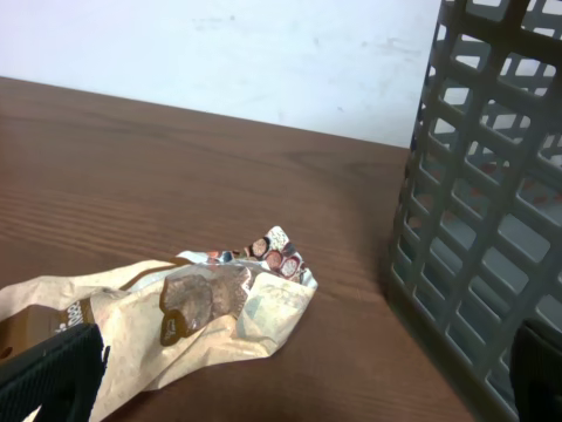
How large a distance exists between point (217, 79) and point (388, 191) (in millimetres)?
312

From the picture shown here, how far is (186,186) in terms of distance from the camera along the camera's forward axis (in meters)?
0.433

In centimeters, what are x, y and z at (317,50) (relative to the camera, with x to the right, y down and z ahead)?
(5.3, -23.0, 54.5)

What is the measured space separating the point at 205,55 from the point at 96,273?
387mm

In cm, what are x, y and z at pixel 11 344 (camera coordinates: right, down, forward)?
(-16.4, 8.1, 23.0)

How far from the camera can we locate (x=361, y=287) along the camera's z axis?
0.335 meters

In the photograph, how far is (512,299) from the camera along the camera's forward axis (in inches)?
7.88

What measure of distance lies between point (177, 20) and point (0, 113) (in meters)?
0.275

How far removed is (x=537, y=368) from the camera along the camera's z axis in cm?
8.1

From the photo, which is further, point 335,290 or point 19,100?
point 19,100

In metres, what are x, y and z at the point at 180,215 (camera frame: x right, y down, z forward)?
(-0.102, 0.004, 0.388)

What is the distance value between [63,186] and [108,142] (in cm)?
11.3

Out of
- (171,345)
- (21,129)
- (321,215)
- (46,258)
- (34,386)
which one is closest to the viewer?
(34,386)

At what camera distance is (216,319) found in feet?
0.839

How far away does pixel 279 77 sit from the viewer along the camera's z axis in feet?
1.883

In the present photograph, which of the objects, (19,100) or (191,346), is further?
(19,100)

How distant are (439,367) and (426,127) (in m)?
0.174

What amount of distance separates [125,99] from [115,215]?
320mm

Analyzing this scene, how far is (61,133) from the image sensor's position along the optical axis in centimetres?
49.7

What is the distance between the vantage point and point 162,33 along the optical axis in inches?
21.96

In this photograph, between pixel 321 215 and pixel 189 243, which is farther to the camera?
pixel 321 215

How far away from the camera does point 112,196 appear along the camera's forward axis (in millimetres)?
399

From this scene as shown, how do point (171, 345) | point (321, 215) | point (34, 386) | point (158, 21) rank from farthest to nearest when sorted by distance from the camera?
point (158, 21), point (321, 215), point (171, 345), point (34, 386)
